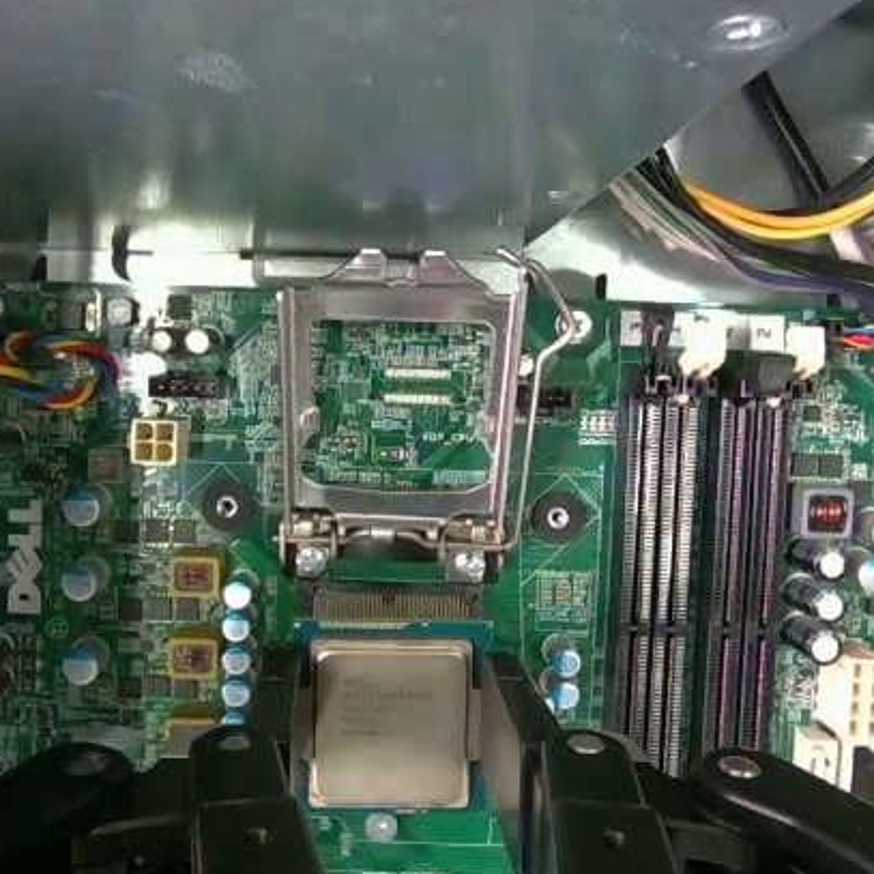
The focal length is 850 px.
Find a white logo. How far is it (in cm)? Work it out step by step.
Pixel: (26, 600)
Edges: (24, 510), (24, 613)
Span in pixels = 613 - 510 = 103 px
Real span: about 2.4 cm
Depth = focal length * real span / span in pixels = 850 * 2.4 / 103 = 19.8 cm
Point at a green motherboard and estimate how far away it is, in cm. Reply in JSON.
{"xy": [127, 548], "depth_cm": 19.3}
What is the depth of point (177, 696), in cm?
19.5
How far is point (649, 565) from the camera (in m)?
0.19
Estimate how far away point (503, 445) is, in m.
0.18
